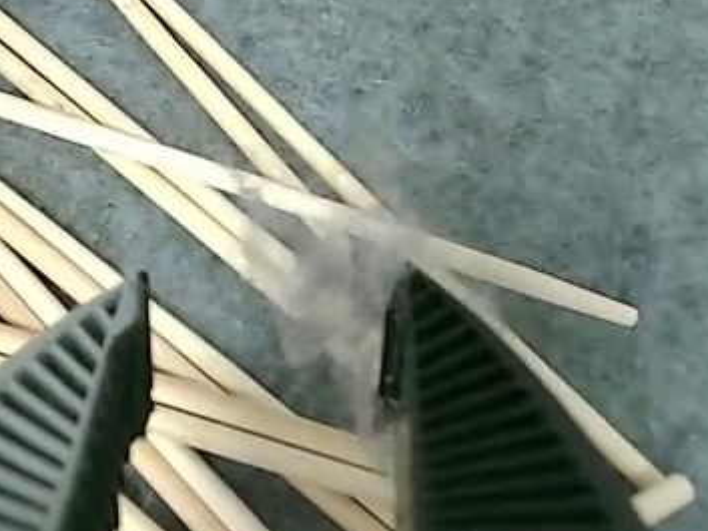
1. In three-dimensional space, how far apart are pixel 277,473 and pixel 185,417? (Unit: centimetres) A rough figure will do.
2 cm
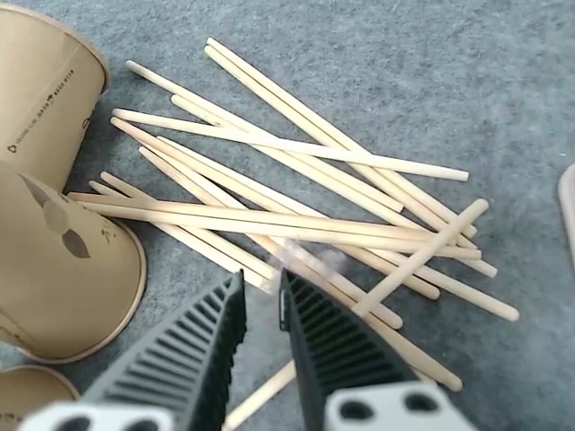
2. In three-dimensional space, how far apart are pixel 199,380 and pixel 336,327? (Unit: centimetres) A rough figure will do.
3 cm
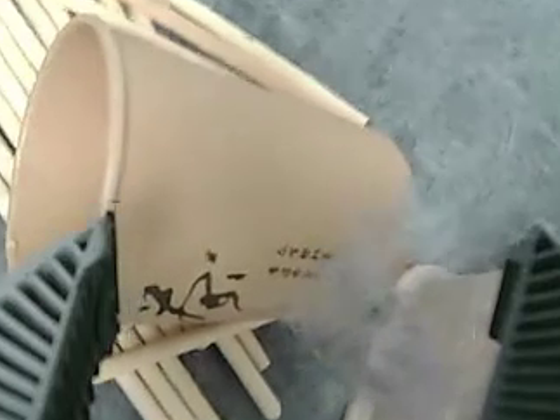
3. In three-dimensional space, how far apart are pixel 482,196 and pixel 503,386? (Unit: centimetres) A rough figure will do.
18 cm
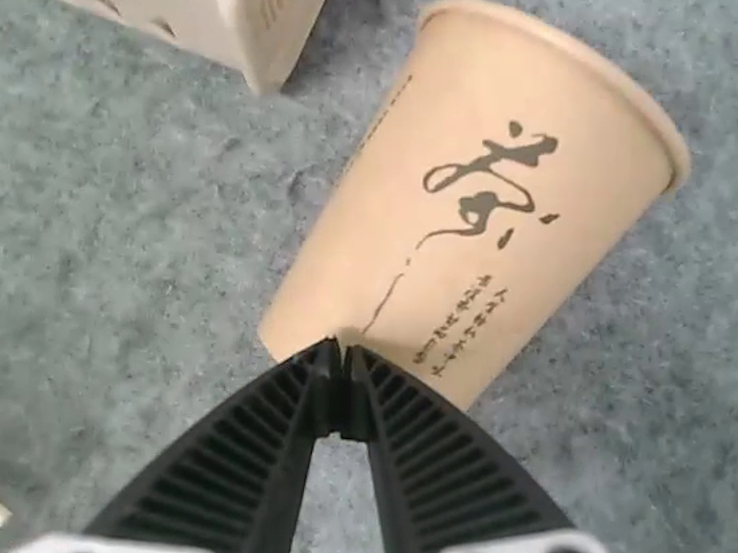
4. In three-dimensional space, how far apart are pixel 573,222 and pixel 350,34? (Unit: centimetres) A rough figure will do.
10 cm
